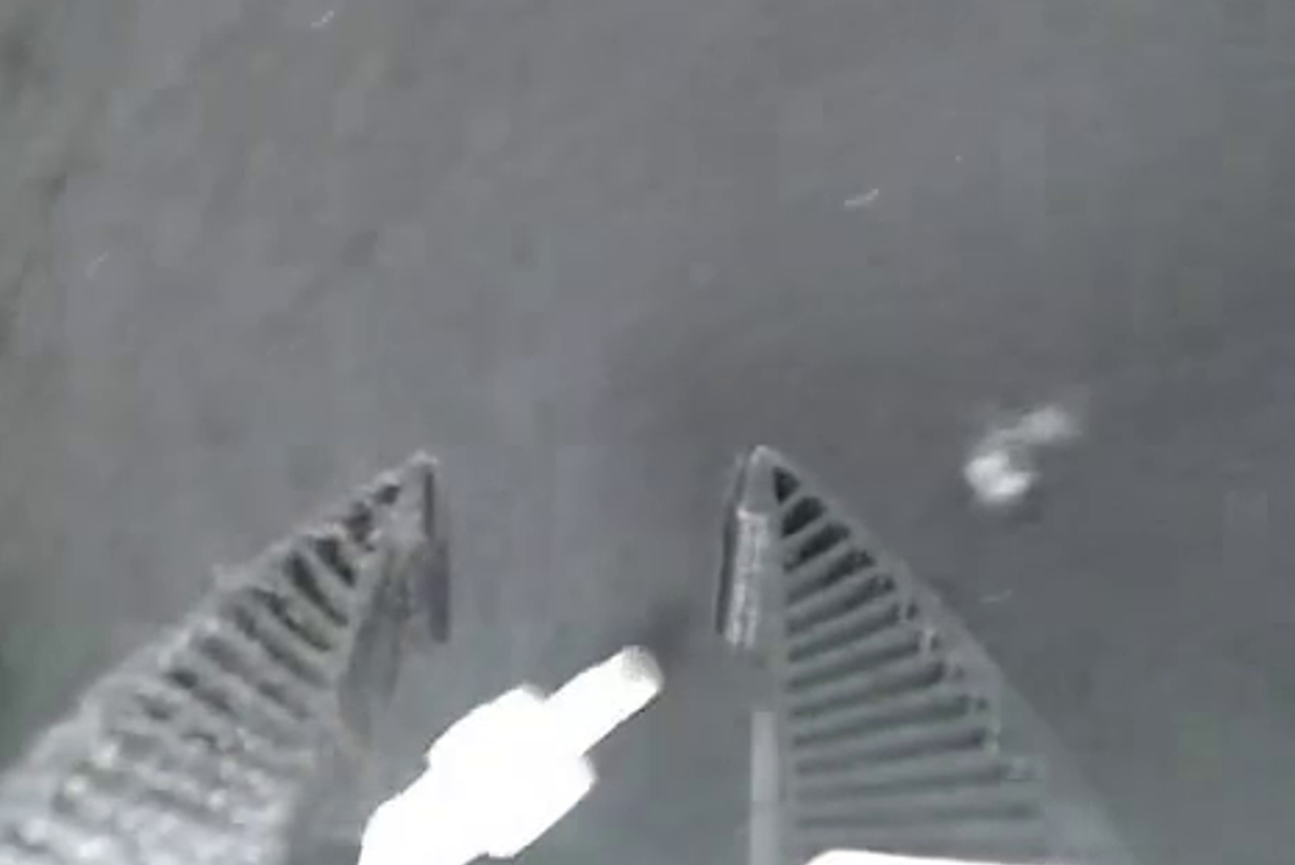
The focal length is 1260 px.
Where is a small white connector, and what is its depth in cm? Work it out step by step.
Location: (504, 769)
Endpoints: (450, 729), (537, 838)
Span in the image = sqrt((537 - 450)^2 + (838 - 729)^2) = 139 px
True span: about 1.7 cm
Distance = focal length * true span / span in the image = 1260 * 1.7 / 139 = 15.4 cm
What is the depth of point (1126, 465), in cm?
14.6
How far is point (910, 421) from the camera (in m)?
0.149
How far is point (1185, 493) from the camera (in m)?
0.145
